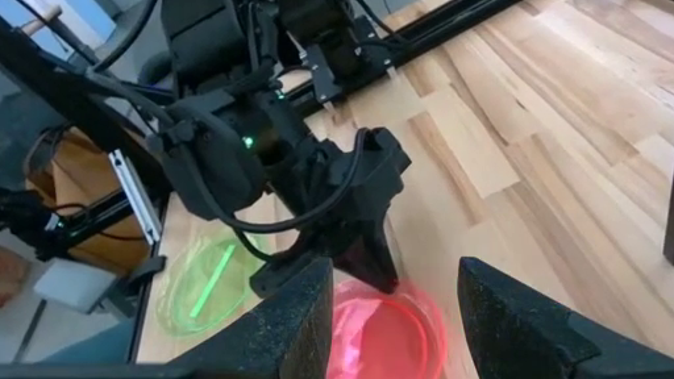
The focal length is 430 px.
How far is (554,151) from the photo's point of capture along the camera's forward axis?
1.323 ft

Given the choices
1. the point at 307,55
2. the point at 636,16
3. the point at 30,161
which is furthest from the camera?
the point at 30,161

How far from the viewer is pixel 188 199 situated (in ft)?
0.910

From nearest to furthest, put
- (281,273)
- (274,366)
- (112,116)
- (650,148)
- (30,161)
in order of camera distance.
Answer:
1. (274,366)
2. (281,273)
3. (650,148)
4. (112,116)
5. (30,161)

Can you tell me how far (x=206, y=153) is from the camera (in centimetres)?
26.5

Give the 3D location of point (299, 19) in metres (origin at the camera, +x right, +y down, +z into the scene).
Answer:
(-0.048, -0.221, 0.562)

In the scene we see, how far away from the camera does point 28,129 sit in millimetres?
2723

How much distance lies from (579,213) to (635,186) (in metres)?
0.050

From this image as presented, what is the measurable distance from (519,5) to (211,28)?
1.564ft

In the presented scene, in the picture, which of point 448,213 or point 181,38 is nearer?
point 181,38

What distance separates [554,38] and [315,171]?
380 millimetres

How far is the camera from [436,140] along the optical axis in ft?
1.628

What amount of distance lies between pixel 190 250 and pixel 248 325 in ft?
1.813

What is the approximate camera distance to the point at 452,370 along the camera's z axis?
0.315 meters

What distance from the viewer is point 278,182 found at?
1.085 ft

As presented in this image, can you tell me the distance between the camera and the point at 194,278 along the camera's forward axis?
54.2 cm

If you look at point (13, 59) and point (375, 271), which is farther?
point (13, 59)

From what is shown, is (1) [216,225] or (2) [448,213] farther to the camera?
(1) [216,225]

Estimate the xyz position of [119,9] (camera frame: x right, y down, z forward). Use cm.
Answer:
(-251.4, -207.7, 509.6)

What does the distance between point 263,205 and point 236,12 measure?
307mm

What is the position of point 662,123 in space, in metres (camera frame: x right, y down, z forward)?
(0.294, -0.060, 0.367)

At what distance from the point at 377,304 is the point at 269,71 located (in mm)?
221

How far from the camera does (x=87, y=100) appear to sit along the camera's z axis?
0.605 meters
